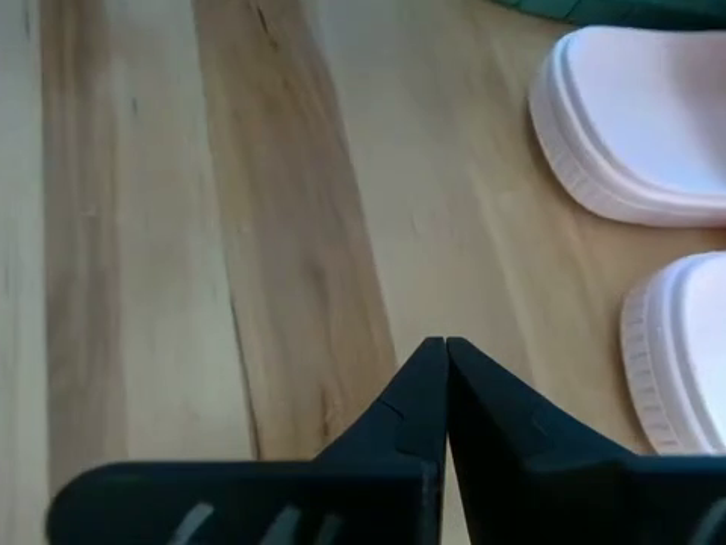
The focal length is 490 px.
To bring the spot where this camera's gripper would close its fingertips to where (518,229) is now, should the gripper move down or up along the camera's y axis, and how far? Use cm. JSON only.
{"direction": "up", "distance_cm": 3.4}

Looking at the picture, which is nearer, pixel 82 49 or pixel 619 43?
pixel 82 49

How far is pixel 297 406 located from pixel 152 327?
0.04 metres

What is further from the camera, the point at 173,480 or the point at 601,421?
the point at 601,421

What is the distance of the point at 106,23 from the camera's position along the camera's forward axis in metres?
0.16

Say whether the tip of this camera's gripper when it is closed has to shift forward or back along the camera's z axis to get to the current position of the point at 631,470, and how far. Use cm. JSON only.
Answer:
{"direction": "back", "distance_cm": 7.4}

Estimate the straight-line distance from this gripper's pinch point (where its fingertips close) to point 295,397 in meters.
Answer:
0.05

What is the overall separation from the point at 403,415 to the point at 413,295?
0.08 metres

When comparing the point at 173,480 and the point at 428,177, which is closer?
the point at 173,480

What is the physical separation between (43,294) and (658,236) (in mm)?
203

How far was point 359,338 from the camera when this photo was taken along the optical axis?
14.1 cm

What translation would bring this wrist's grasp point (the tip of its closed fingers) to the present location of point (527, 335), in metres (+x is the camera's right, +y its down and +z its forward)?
(0.034, 0.001, 0.046)

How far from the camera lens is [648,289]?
0.16 m

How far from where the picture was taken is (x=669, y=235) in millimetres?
184

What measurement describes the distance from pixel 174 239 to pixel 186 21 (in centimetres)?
7.8

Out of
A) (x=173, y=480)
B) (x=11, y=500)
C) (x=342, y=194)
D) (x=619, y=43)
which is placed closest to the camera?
(x=173, y=480)

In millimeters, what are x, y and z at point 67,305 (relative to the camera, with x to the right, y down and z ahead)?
(-73, 8, 127)

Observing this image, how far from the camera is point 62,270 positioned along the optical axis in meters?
0.13

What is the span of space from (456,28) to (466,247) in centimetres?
9.7

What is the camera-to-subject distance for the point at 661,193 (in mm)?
169

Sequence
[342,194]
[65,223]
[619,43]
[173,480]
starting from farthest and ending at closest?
[619,43]
[342,194]
[65,223]
[173,480]

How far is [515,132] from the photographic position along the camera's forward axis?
182 mm

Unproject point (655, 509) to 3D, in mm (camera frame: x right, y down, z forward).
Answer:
(21, 17, 33)

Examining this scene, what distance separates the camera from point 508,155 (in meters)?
0.18

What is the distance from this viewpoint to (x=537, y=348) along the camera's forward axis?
0.502 ft

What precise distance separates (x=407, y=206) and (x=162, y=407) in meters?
0.09

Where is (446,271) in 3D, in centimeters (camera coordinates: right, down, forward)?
(2.7, 0.0, 15.5)
